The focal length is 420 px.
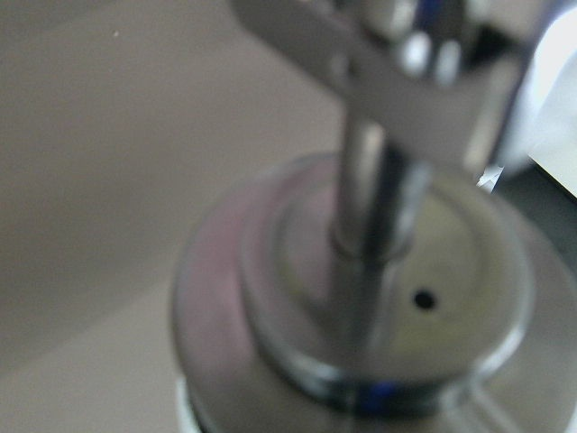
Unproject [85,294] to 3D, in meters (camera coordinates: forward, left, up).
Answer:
(0.335, 0.165, -0.064)

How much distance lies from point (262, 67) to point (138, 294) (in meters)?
0.24

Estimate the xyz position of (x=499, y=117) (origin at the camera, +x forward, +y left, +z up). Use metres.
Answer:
(0.162, -0.082, 0.038)

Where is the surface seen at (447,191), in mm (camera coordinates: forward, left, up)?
(129, -49, 7)

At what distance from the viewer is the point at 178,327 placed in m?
0.12

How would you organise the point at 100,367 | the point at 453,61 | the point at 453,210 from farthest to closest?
1. the point at 100,367
2. the point at 453,210
3. the point at 453,61

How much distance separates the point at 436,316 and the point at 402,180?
0.04 metres

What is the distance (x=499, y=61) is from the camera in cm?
10.7

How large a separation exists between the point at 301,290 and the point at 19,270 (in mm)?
242

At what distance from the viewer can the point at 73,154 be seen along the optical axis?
0.760 ft

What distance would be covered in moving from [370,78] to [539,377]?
93 mm

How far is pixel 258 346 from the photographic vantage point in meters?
0.11

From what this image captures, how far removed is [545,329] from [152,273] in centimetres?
32.1

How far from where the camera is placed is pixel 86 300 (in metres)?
0.34

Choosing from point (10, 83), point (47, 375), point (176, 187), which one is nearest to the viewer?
point (10, 83)

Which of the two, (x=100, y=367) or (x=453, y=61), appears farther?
(x=100, y=367)

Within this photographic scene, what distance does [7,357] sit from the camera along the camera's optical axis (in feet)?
1.10

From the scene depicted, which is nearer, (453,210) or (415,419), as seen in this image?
(415,419)

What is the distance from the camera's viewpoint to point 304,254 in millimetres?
116

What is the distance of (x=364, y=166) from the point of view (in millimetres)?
89

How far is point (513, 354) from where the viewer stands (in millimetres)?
112

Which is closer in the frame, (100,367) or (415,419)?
(415,419)

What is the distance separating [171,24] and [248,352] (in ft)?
0.56
